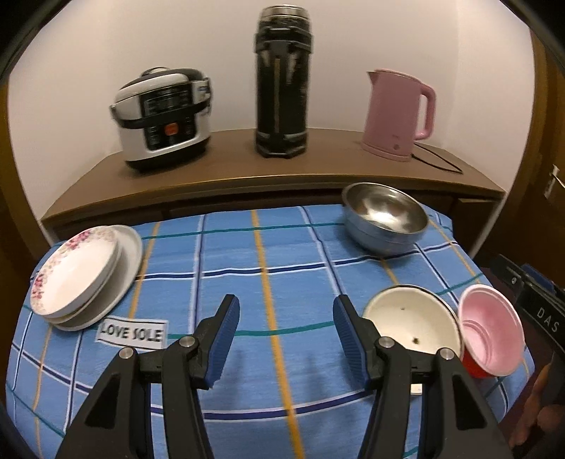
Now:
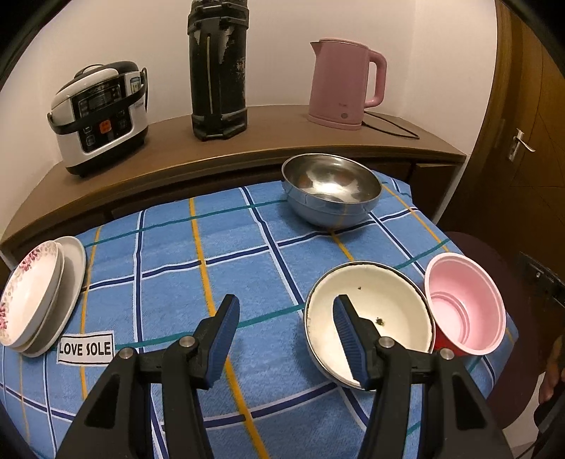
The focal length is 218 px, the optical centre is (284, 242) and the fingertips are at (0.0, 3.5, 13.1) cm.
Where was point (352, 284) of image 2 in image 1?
[397, 305]
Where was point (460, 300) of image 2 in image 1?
[486, 329]
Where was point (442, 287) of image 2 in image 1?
[472, 316]
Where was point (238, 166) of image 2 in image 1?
[299, 187]
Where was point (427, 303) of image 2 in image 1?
[458, 326]
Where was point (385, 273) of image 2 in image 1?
[426, 297]
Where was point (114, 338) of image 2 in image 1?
[168, 327]
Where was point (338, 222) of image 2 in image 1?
[388, 249]
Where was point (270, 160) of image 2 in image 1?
[328, 184]
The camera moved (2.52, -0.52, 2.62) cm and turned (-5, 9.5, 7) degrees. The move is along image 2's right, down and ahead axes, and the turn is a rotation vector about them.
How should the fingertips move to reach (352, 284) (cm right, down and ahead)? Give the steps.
Same point in image 1: (397, 305)
Lens distortion: too large to triangulate
Depth by eye ≈ 18.4 cm
Right of the camera ≈ 6.1 cm
Down from the camera ≈ 3.7 cm
From the fingertips = (right, down, depth) − fingertips = (6.1, 3.7, 18.4) − (0.0, 3.5, 13.1) = (6.1, 0.2, 5.3) cm
Between the fingers? no
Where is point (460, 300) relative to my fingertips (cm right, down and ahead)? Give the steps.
Same point in image 1: (486, 329)
Lens distortion: too large to triangulate
Depth by eye ≈ 18.5 cm
Right of the camera ≈ 20.6 cm
Down from the camera ≈ 6.8 cm
From the fingertips = (right, down, depth) − fingertips = (20.6, 6.8, 18.5) − (0.0, 3.5, 13.1) = (20.6, 3.3, 5.4) cm
Between the fingers? no
